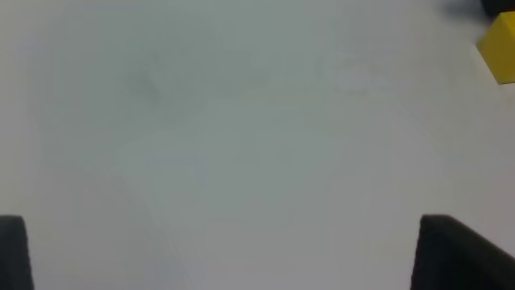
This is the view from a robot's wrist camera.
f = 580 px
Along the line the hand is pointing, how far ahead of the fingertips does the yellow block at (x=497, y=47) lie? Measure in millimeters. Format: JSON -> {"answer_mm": 311}
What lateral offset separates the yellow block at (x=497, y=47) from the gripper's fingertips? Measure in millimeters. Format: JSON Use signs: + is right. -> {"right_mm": 209}
